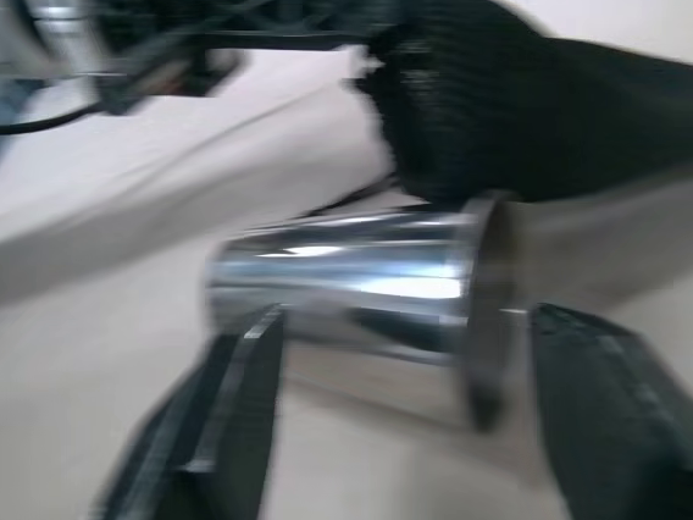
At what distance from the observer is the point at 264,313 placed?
0.094 meters

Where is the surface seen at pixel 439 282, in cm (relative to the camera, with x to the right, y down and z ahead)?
(2.1, 0.5, 10.5)

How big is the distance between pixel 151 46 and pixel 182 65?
1.1 centimetres

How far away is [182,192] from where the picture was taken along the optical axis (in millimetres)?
275

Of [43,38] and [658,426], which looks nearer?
[658,426]

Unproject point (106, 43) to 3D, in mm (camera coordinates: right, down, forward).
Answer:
(-85, -77, 170)

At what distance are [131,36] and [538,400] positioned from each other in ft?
0.567

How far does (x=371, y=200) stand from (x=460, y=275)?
10.7cm

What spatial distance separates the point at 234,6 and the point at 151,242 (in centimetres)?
13.0

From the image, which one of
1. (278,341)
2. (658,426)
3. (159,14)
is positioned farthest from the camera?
(159,14)

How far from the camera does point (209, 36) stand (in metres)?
0.166

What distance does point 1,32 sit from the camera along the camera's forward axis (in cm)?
18.5

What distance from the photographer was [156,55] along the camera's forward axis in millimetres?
162

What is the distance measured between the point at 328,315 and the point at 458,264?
0.112 ft

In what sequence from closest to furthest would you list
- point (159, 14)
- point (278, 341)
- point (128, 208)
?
1. point (278, 341)
2. point (159, 14)
3. point (128, 208)

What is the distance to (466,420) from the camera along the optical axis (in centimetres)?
10.7

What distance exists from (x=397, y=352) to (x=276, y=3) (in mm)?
118

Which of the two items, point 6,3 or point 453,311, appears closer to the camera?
point 453,311

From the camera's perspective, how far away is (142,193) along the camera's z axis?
291 millimetres

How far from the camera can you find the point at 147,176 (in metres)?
0.307

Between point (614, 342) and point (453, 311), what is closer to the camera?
point (614, 342)

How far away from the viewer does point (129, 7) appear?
0.163 metres

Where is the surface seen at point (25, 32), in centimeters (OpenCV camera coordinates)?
(-12.2, -8.7, 18.4)
